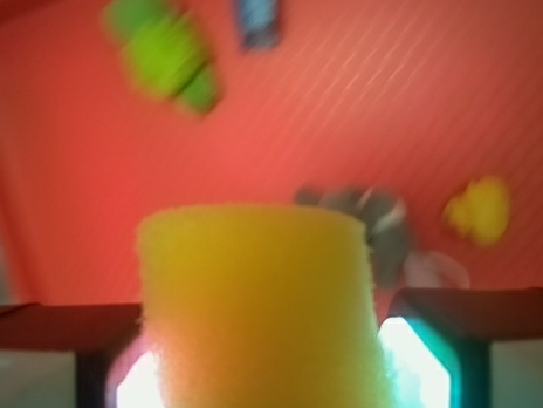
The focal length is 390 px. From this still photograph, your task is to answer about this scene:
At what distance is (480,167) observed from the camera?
0.21 metres

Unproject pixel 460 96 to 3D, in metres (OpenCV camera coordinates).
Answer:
(0.101, -0.057, 0.202)

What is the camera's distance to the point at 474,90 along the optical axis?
0.20 m

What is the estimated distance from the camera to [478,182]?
208 mm

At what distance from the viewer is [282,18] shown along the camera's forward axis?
20.8cm

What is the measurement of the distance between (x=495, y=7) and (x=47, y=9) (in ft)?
0.86

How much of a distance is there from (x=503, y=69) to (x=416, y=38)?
0.05 m

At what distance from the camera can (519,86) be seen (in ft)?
0.64

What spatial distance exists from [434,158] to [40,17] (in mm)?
257

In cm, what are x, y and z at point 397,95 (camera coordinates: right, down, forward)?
(6.9, -5.9, 20.7)

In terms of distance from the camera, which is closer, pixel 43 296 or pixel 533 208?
pixel 533 208

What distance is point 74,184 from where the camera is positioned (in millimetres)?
255

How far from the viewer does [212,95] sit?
0.728 feet

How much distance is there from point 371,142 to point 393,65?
43 mm

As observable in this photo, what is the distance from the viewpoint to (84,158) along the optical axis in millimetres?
249

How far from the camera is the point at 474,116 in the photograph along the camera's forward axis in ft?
0.67

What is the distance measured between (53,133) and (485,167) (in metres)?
0.27

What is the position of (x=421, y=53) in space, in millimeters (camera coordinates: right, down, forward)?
(80, -80, 200)

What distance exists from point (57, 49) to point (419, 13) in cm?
21.8
